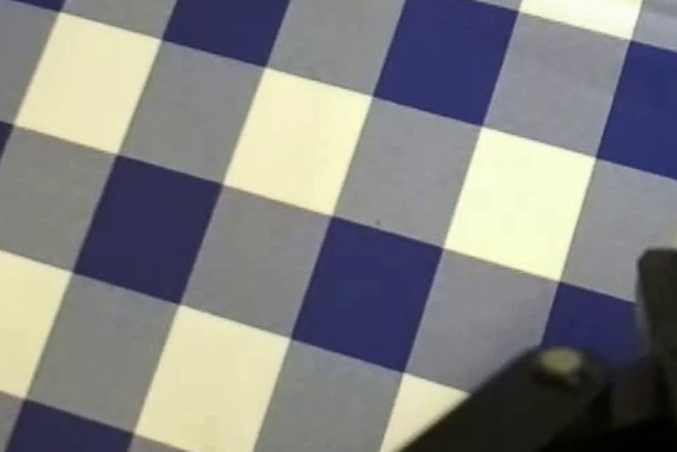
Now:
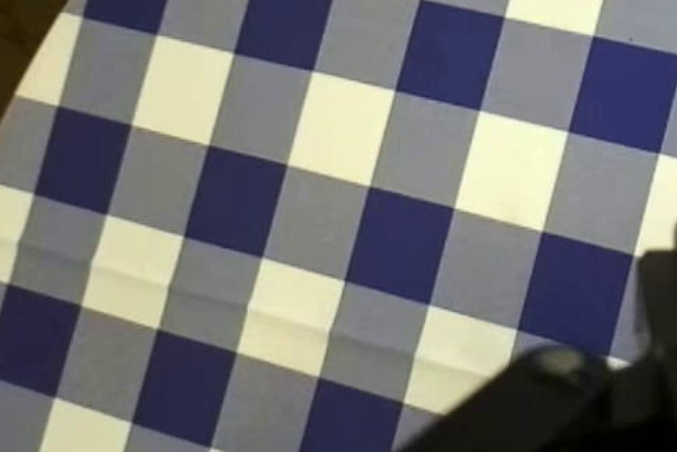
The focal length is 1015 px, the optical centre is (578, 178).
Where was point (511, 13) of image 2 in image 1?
[231, 180]
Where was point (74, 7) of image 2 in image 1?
out of view
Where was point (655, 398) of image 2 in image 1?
on the gripper
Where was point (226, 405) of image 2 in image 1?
out of view
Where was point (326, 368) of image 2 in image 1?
out of view
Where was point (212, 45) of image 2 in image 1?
out of view
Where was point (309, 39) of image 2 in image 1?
out of view
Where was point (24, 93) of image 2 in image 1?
out of view
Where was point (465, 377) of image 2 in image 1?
out of view
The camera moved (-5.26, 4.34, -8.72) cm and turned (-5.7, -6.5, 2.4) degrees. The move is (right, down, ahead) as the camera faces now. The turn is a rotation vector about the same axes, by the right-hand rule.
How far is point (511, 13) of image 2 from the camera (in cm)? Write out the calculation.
In image 1: (231, 180)
Lens distortion: small
Corrected for the turn = (231, 180) rotated by (5.7, 6.5, -2.4) degrees = (353, 92)
Disparity in x = 353 - 511 = -158 px
Pixels from centre = 353 - 578 = -225 px
Depth = (focal length · move right - pixels from centre · move ahead) / disparity = (1015 · (-5.26) - (-225) · (-8.72)) / (-158) = (-5338.9 - 1962) / (-158) = -7300.9 / (-158) = 46.2 cm
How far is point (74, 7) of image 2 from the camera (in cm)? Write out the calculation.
In image 1: out of view, so can't triangulate
Estimated depth ≈ 50.5 cm
